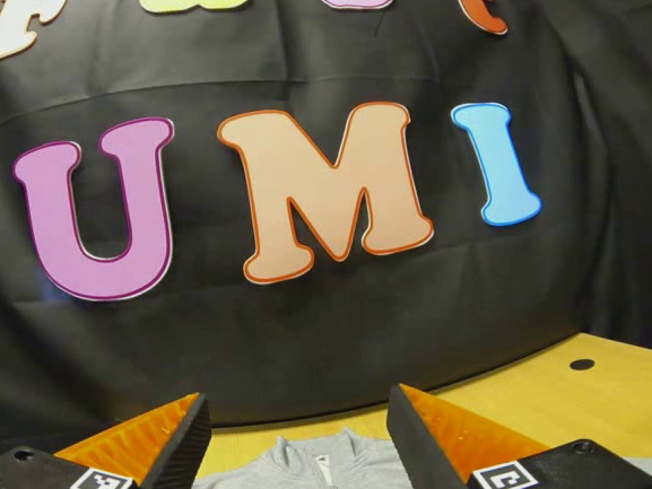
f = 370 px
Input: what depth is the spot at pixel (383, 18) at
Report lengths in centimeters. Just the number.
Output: 63.0
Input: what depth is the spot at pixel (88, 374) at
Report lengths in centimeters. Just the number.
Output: 49.8
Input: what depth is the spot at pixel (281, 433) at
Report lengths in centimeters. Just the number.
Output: 56.5
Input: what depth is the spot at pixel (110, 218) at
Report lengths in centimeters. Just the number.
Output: 49.5
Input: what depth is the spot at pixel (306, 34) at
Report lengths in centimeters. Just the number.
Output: 58.7
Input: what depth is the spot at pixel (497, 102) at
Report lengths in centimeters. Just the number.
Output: 65.4
